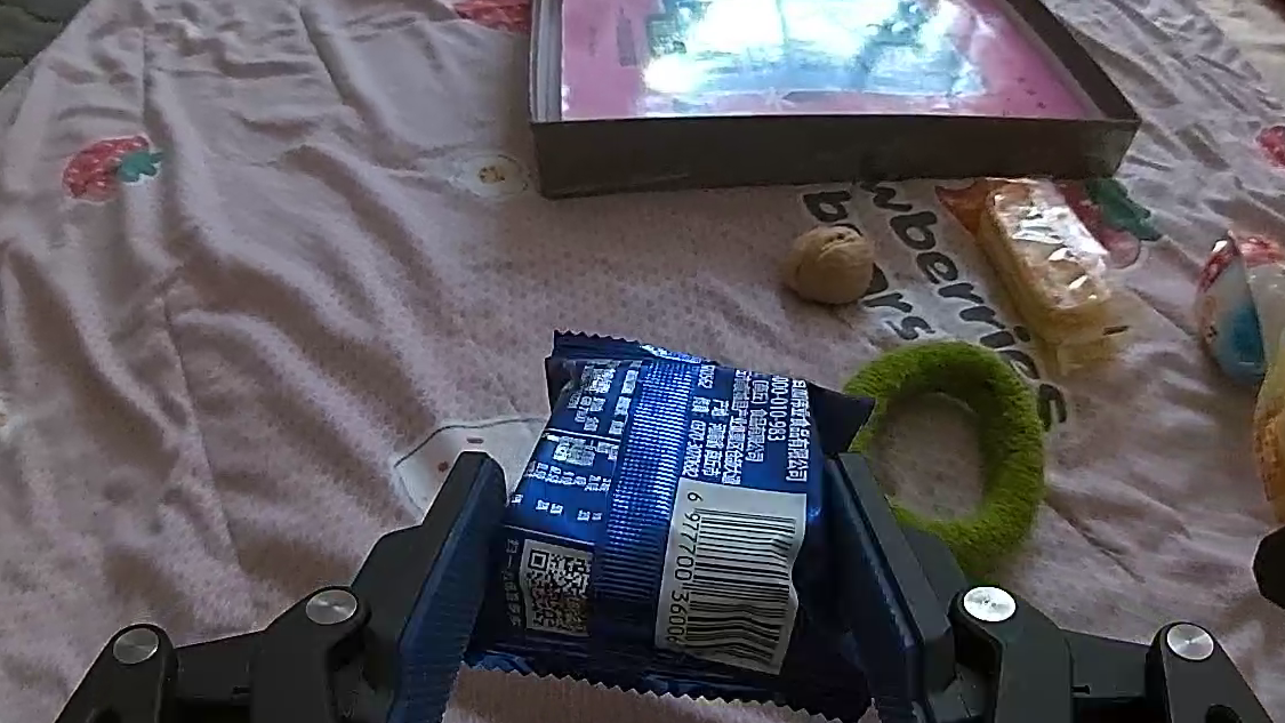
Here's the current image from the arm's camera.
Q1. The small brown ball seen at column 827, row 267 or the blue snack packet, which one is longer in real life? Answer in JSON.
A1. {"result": "blue snack packet"}

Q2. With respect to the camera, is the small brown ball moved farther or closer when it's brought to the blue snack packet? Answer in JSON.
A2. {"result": "closer"}

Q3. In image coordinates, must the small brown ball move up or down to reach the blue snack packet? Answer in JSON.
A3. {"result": "down"}

